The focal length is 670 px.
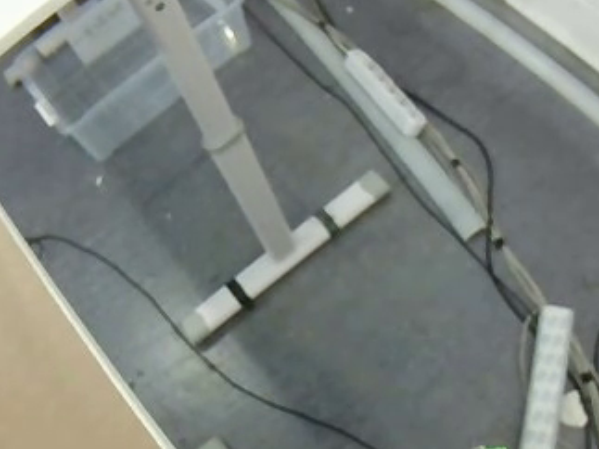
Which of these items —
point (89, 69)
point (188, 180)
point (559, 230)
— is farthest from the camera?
point (89, 69)

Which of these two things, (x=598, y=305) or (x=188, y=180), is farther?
(x=188, y=180)

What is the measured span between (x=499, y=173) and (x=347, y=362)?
19.84 inches

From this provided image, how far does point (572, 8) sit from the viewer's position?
129.4 cm

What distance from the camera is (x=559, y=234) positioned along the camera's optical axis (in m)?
1.281

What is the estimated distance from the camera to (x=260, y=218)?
119.5 cm

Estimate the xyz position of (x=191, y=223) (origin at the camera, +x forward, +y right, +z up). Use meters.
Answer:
(1.473, -0.235, 0.005)

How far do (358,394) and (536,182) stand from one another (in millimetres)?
566

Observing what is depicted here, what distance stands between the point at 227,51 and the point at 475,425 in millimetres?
1033

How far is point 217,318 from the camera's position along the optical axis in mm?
1332

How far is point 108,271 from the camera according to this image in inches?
57.70

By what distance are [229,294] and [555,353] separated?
0.643 meters

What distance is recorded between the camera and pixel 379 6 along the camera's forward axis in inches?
64.55

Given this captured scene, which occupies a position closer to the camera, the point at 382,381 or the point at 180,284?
the point at 382,381

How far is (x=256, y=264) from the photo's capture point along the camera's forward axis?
1362mm

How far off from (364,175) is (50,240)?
74.6cm

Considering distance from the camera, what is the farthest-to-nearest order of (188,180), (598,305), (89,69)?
(89,69), (188,180), (598,305)

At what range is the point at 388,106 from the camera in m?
1.446

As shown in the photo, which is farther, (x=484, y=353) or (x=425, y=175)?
(x=425, y=175)

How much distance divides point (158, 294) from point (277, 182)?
1.146 feet

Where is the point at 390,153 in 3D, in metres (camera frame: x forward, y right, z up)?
(1.438, 0.193, 0.155)

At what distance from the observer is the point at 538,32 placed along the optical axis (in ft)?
4.723

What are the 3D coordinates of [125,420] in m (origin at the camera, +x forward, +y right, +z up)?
(0.340, -0.093, -0.102)
